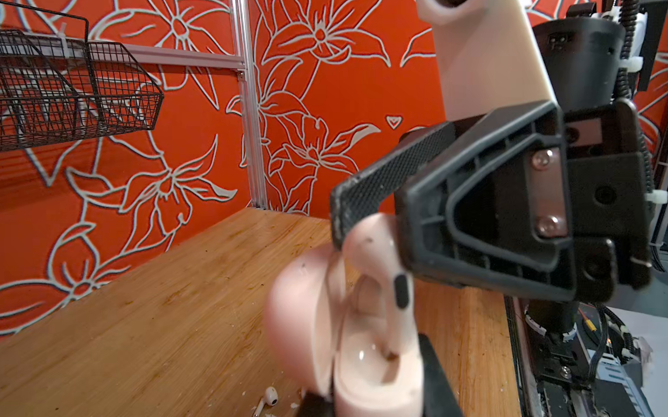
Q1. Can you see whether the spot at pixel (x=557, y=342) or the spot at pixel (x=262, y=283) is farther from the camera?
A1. Farther: the spot at pixel (x=262, y=283)

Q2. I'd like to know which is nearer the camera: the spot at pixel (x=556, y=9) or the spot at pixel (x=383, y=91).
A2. The spot at pixel (x=556, y=9) is nearer the lens.

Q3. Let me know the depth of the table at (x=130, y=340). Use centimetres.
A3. 49.0 cm.

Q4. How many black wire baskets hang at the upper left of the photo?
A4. One basket

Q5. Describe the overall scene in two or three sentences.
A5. A black robotic gripper holds a white earbud over an open, pale pink case. Behind them is a wood-grained tabletop, with red-orange walls covered in white flower outlines. A black wire basket hangs at the upper left, and cables and machine parts are visible on the right.

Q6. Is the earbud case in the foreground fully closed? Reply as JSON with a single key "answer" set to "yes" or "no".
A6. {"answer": "no"}

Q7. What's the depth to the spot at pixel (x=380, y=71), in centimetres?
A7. About 71.9 cm.

